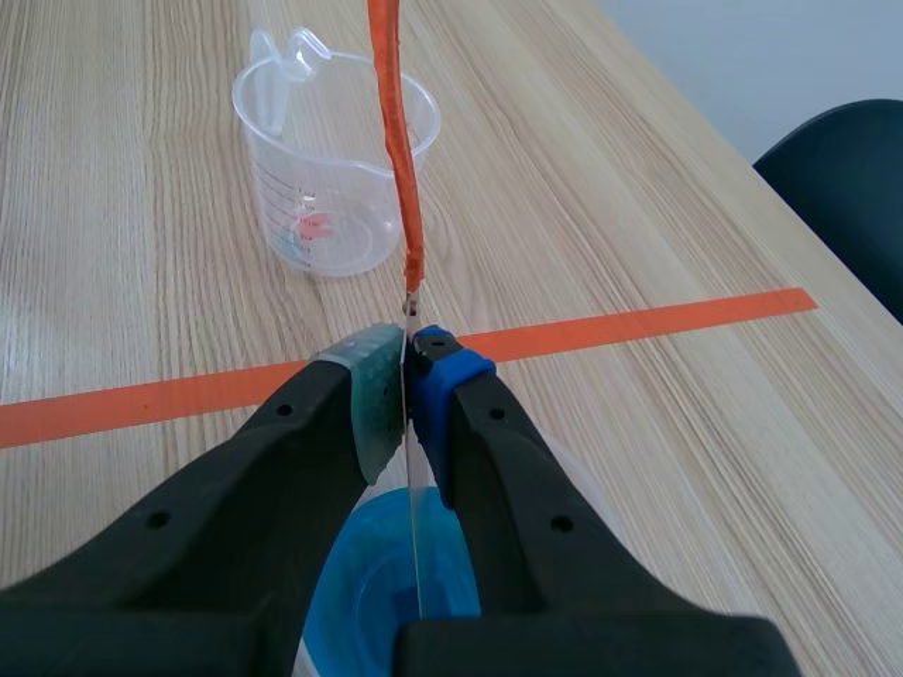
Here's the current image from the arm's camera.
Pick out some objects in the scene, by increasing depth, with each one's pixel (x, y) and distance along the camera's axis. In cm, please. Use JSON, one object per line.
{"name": "orange tape strip", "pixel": [23, 423], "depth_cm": 22.0}
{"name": "clear plastic measuring cup", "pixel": [309, 113], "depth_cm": 30.9}
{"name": "black chair", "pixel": [840, 171], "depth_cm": 48.3}

